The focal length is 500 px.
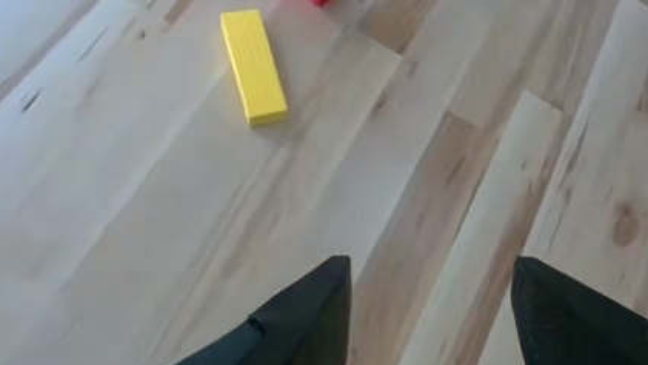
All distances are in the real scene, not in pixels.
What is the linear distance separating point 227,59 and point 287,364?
0.294 m

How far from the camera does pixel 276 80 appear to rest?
1.038 feet

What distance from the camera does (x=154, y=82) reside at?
1.055 feet

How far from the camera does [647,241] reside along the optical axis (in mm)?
327

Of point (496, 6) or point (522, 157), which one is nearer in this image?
point (522, 157)

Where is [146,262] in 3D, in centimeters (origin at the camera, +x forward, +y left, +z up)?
(28.8, 9.5, -4.4)

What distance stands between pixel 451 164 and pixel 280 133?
0.373ft

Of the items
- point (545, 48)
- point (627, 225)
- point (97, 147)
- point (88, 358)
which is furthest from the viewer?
point (545, 48)

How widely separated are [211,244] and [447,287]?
0.468ft

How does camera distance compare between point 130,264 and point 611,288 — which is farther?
point 611,288

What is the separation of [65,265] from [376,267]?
0.553ft

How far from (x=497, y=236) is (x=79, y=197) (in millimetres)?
250

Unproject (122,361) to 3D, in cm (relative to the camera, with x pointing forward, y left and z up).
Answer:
(27.1, 10.3, -9.2)

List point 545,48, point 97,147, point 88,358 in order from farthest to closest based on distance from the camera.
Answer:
1. point 545,48
2. point 97,147
3. point 88,358

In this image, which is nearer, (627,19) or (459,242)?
(459,242)

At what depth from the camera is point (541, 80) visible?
359 mm

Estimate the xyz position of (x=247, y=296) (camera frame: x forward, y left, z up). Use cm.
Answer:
(28.7, 4.2, -6.4)

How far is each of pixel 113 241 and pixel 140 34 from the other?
0.131 m

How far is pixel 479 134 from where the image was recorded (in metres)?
0.338

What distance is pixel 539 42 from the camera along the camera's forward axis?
370 millimetres

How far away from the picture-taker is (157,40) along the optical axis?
331mm

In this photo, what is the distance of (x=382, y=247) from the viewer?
12.01 inches

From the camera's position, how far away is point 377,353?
0.285m
